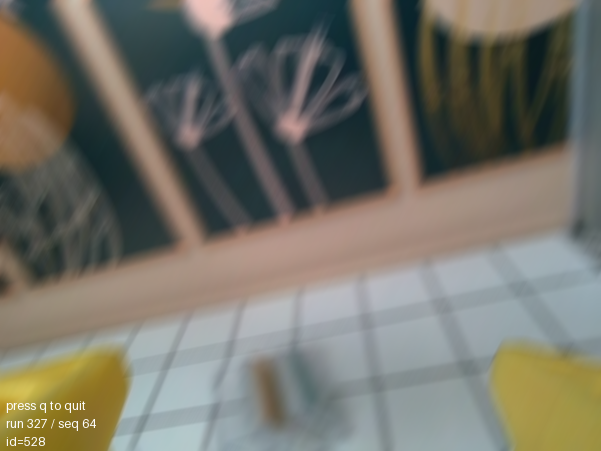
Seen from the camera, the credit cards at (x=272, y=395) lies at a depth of 0.373 meters.
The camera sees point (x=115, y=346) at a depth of 0.626 meters.
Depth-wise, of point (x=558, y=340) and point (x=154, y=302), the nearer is point (x=558, y=340).
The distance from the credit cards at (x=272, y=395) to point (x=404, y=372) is 0.151 meters.
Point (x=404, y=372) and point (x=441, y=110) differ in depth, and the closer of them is point (x=404, y=372).
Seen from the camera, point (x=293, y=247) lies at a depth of 0.607 meters.
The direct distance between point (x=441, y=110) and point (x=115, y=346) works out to 0.633 meters.
